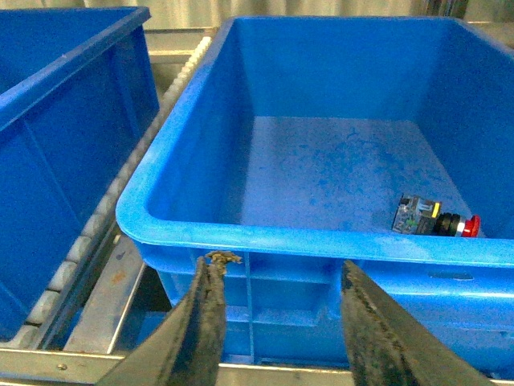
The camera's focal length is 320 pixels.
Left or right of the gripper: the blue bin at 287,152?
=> Right
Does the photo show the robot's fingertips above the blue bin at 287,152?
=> No
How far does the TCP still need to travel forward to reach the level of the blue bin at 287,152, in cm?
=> ~40.0 cm
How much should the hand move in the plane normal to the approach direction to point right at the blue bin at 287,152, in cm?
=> 4.0 cm to the right, 12.5 cm down
